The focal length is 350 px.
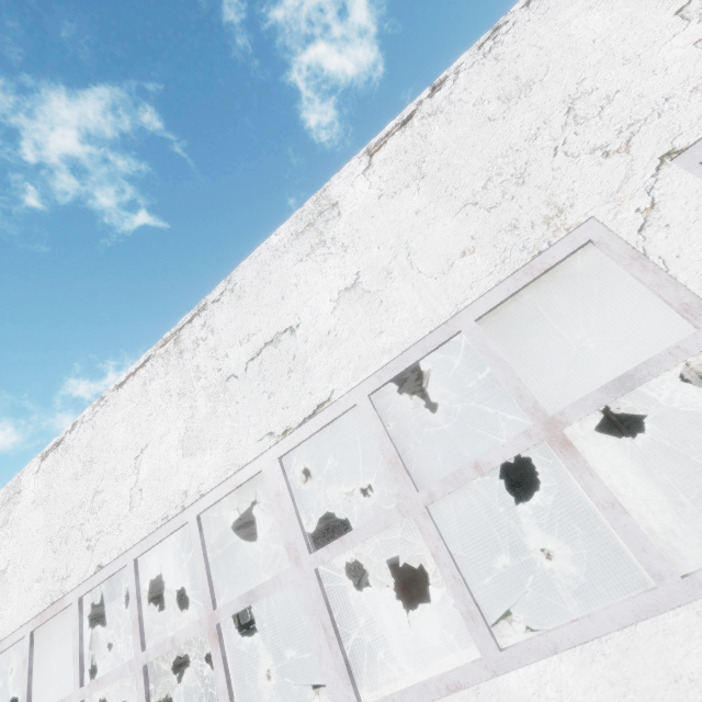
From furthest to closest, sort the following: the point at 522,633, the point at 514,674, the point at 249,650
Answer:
the point at 249,650, the point at 522,633, the point at 514,674

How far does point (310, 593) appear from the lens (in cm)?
336

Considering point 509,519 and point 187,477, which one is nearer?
point 187,477

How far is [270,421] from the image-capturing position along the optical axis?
416 centimetres

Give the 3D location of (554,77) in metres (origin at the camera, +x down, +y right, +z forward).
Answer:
(-2.80, 2.08, 3.59)

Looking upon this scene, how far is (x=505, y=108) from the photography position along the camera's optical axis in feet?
12.4

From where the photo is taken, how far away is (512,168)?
3.53 meters

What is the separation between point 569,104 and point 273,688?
1505 centimetres

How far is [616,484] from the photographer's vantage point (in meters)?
8.66

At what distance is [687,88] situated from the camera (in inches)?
116

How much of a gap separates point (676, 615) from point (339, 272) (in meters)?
3.96

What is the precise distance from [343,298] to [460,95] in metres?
2.75

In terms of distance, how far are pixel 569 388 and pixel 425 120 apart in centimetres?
1829

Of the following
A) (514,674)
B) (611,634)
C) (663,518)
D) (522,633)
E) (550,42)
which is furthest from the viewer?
(663,518)

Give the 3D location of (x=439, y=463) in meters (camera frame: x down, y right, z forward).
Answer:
(6.61, 5.19, 20.62)

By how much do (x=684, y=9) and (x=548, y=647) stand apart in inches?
212

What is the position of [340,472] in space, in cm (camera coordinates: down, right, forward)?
(461, -40, 1336)

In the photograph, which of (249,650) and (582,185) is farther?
(249,650)

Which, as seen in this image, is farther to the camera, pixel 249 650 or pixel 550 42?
pixel 249 650

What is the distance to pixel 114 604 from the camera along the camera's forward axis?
15.0m

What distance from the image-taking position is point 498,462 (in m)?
2.88

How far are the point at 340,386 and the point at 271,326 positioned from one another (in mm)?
1420

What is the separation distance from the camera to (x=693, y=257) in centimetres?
259
